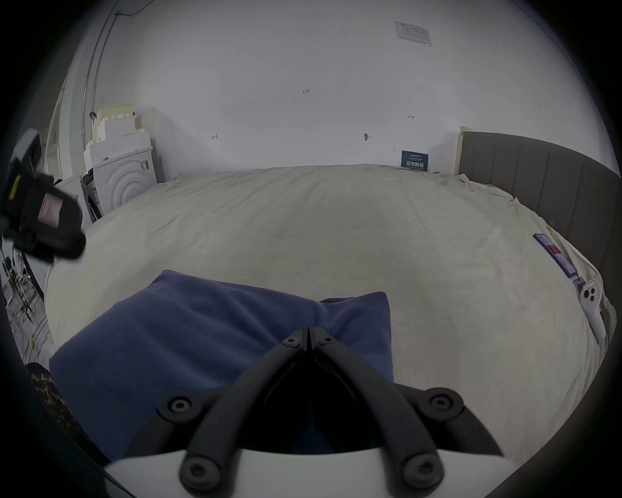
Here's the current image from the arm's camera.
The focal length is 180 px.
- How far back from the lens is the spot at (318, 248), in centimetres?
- Approximately 23.4 cm.
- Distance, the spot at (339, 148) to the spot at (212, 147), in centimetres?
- Approximately 85.3 cm.
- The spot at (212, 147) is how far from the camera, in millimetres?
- Approximately 1028 mm.
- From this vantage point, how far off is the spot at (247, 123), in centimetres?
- Approximately 92.6 cm.
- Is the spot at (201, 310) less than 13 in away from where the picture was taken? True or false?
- True.
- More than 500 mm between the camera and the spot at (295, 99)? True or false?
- True.
